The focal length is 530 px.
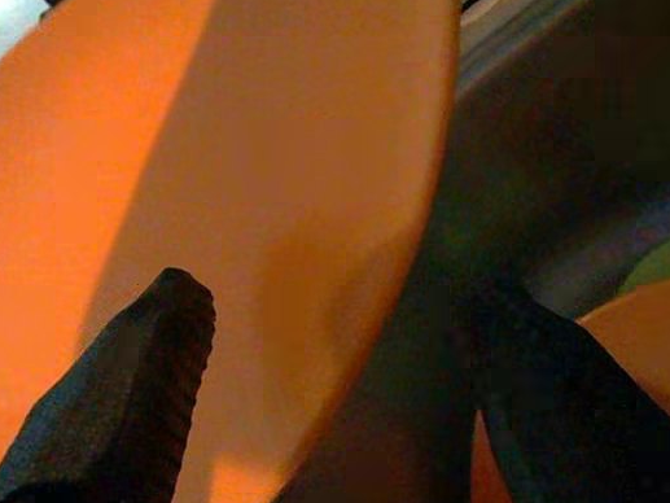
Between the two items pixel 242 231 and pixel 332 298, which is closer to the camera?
pixel 332 298

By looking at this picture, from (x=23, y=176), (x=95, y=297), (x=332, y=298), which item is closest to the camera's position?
(x=332, y=298)

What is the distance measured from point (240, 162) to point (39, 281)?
103mm

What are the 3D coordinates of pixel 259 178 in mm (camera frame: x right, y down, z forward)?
(-21, -20, 141)

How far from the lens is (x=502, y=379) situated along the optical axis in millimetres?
82

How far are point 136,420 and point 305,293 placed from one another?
55 millimetres

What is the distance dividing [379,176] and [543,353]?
5.3 centimetres

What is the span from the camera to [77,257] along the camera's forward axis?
187 mm

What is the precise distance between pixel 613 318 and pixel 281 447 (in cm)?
21.2

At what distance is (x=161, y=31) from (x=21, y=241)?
104 mm

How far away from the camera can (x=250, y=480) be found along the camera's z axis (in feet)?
0.341

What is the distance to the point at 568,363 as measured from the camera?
76 millimetres

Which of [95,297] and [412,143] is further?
[95,297]

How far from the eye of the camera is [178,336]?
0.082m

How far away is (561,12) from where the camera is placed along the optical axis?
12.17 inches

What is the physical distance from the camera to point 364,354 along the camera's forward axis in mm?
105

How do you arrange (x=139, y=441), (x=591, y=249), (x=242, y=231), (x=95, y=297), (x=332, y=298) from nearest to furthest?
(x=139, y=441) < (x=332, y=298) < (x=242, y=231) < (x=95, y=297) < (x=591, y=249)

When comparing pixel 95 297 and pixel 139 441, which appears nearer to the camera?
pixel 139 441

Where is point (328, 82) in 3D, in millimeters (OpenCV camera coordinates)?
(-2, -44, 135)

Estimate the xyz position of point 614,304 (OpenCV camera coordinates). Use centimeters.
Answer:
(13.6, 2.6, 25.9)

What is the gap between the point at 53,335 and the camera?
0.177 m

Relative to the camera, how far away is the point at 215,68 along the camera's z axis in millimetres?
177
